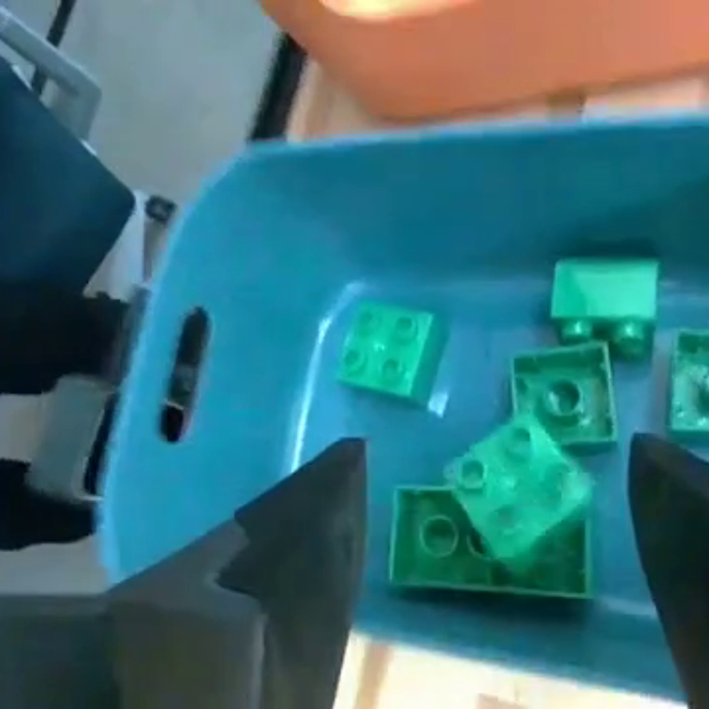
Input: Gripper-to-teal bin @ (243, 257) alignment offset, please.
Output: left 7.5 centimetres, up 1.1 centimetres
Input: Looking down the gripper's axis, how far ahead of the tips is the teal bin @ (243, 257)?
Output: around 12.6 centimetres
